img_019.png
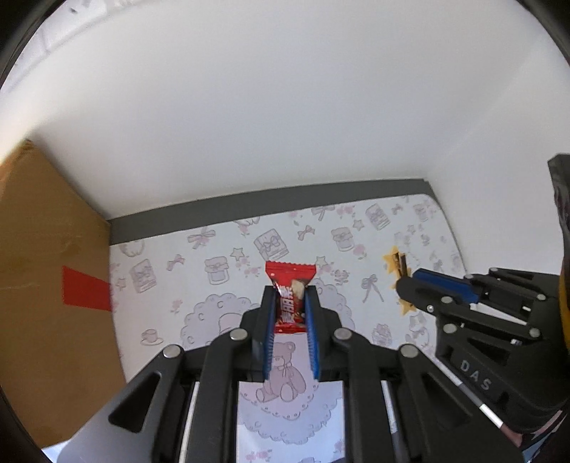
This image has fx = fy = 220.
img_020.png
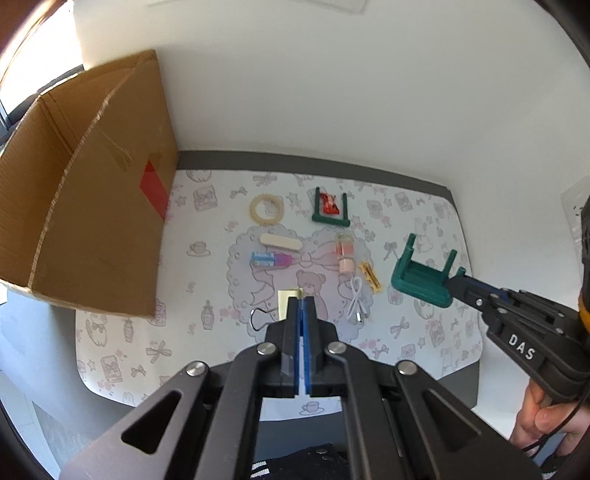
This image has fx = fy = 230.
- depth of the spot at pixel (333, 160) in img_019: 315 millimeters.
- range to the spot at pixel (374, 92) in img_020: 299 millimeters.
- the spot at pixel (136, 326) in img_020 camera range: 243 millimeters.
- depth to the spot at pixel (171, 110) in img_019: 153 millimeters.
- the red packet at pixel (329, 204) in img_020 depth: 363 millimeters.
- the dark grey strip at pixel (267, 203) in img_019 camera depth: 333 millimeters.
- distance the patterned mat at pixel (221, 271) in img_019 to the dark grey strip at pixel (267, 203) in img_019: 124 millimeters.
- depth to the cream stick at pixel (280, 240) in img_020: 328 millimeters.
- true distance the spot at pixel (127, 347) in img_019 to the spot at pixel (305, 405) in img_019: 251 millimeters.
